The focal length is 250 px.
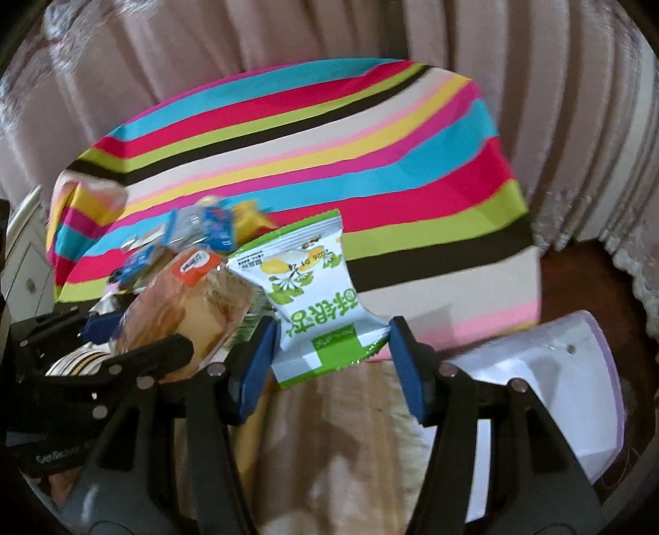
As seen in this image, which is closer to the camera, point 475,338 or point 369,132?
point 475,338

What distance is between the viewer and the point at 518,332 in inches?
8.46

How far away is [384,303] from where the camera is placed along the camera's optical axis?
244 mm

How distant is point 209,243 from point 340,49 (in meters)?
0.539

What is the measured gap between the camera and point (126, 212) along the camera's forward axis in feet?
1.424

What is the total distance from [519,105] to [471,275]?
53.6cm

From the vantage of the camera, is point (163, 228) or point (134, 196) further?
point (134, 196)

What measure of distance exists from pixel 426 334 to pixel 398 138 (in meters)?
0.321

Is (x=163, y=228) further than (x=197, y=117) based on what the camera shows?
No

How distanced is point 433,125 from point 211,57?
0.553 m

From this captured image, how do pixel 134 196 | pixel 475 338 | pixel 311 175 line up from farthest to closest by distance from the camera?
pixel 134 196, pixel 311 175, pixel 475 338

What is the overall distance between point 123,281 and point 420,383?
1.192 ft

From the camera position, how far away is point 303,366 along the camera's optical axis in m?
0.103

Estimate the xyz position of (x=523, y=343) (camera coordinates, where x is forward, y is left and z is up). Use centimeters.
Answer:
(24.5, -24.7, -11.0)

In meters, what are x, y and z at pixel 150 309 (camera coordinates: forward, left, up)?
(0.119, 0.107, -0.030)

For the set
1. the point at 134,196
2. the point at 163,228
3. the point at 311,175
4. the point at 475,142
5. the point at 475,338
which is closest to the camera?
the point at 475,338

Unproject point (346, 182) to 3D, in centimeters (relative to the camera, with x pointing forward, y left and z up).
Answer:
(37.7, -2.1, 11.5)

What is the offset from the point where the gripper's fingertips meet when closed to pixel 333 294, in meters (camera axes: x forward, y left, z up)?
(-0.023, 0.001, 0.021)

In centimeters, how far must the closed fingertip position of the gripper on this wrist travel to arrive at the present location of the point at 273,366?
4.0

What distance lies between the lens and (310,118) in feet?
1.628

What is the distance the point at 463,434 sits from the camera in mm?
46

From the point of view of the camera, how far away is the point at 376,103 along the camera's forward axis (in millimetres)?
447

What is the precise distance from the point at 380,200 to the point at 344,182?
0.226 feet

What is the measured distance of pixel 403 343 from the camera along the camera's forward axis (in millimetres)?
94

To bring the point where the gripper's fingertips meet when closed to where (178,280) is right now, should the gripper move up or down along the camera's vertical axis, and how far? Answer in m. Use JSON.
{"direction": "up", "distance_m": 0.024}

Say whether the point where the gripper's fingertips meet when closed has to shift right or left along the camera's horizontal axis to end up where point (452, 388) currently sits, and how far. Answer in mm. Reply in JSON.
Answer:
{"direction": "right", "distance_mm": 36}

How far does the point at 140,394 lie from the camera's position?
0.180ft
